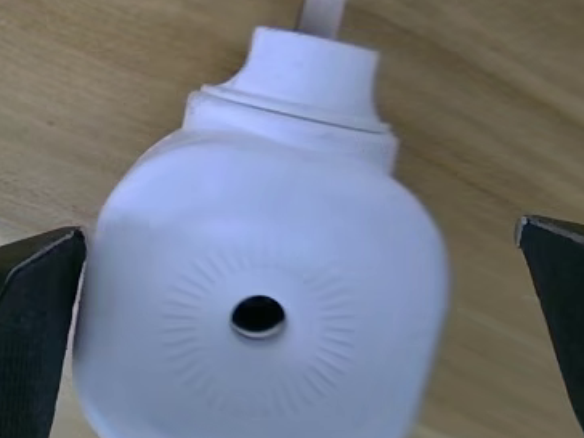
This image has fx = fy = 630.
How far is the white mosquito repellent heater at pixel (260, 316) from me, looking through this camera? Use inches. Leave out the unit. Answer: 3.6
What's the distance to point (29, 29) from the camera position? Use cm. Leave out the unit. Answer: 11.6
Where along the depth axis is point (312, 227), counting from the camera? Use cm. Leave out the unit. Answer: 8.8
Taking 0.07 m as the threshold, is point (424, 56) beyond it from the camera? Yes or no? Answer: yes
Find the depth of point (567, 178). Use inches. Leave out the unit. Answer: 5.3
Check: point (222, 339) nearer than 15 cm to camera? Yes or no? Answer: yes
